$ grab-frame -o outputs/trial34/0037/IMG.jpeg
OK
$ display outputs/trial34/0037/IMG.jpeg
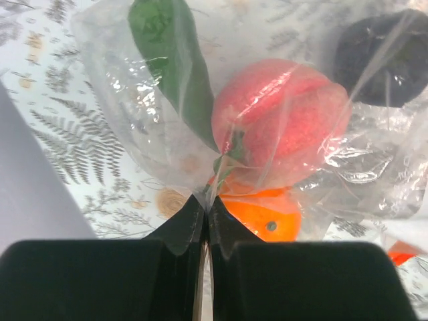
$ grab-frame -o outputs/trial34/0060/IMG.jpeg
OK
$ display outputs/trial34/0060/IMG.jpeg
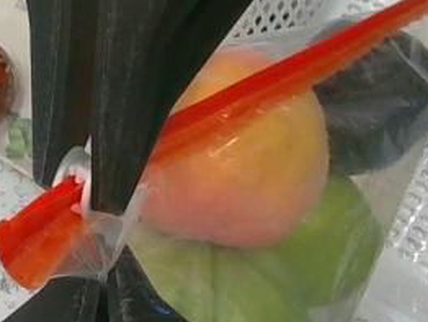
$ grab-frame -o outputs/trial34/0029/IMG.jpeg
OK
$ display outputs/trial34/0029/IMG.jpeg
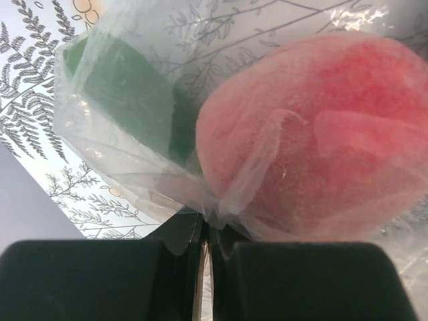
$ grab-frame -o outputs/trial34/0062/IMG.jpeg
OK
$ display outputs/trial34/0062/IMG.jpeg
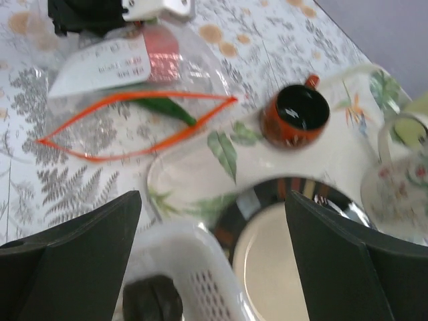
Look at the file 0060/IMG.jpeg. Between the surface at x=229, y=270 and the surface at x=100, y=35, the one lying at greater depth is the surface at x=229, y=270.
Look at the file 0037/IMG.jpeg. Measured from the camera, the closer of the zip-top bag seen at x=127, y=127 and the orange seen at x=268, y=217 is the orange.
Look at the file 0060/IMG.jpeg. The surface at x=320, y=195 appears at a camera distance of 260 millimetres.
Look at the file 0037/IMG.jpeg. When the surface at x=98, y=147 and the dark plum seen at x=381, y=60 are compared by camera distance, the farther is the surface at x=98, y=147.
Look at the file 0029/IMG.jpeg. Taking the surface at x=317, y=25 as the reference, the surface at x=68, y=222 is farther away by 143 millimetres.
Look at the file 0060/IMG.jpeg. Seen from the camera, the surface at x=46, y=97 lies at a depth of 129 millimetres.
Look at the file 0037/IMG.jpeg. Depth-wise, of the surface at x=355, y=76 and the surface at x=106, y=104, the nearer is the surface at x=355, y=76.
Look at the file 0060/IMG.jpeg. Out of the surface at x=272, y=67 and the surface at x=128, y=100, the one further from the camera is the surface at x=272, y=67.
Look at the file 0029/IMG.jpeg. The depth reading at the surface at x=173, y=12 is 112 millimetres.
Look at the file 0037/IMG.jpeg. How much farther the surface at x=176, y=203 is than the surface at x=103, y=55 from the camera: 61 millimetres.
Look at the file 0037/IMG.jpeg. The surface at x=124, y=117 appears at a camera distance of 250 millimetres.
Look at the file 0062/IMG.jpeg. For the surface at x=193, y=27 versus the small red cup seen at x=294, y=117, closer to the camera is the small red cup seen at x=294, y=117.
